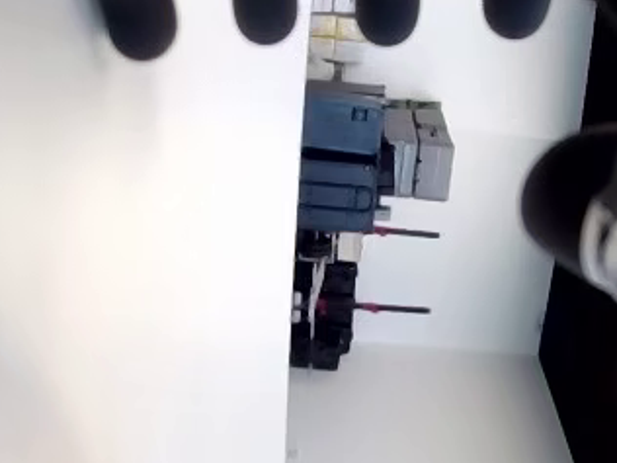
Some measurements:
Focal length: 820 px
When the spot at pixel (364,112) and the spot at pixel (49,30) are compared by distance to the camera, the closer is the spot at pixel (49,30).
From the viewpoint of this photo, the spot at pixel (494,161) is 5.66 metres away.
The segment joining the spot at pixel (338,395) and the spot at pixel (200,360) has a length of 5.40 metres.
